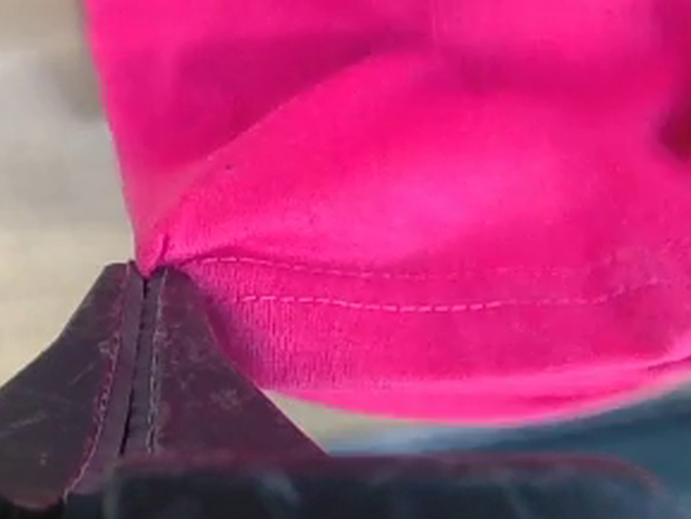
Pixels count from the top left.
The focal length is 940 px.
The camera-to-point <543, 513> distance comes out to 35 millimetres.
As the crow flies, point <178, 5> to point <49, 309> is 97 millimetres.
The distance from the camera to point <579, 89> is 254 millimetres.
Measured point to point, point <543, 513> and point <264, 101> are 197 millimetres apart.
